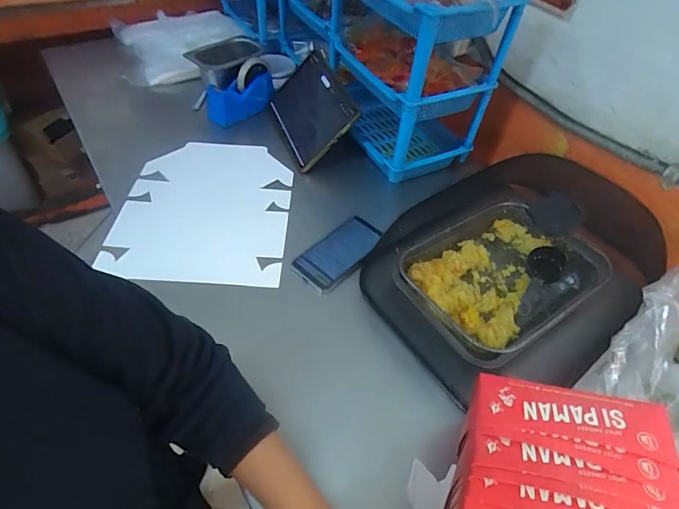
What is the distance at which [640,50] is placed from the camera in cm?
60.6

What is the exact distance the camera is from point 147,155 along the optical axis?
2.669 feet

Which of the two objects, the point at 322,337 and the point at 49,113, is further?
the point at 49,113

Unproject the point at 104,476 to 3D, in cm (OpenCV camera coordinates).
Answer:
(-13.9, 13.2, 23.7)

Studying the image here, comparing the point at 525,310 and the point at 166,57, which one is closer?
the point at 525,310

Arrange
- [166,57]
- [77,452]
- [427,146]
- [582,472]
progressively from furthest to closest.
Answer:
1. [166,57]
2. [427,146]
3. [582,472]
4. [77,452]

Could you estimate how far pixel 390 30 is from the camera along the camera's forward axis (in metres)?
0.830

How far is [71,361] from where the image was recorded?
0.235m

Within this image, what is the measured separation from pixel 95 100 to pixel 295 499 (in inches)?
37.50

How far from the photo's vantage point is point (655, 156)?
0.641 m

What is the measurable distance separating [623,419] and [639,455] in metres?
0.033

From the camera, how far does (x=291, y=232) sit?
70.9 cm

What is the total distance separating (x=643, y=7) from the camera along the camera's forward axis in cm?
59.4

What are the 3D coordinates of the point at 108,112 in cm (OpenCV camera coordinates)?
(-52.4, -32.2, 90.3)

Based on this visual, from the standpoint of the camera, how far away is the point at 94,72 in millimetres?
974

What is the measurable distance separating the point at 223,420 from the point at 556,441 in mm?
304

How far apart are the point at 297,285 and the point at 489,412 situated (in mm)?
333

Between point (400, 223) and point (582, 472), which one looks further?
point (400, 223)

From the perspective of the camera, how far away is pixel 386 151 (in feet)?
2.887

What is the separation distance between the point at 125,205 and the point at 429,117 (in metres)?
0.569

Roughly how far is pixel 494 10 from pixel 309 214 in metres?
0.442

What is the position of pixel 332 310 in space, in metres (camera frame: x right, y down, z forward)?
(-0.011, 0.088, 0.620)

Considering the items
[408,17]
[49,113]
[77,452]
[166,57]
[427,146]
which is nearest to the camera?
[77,452]
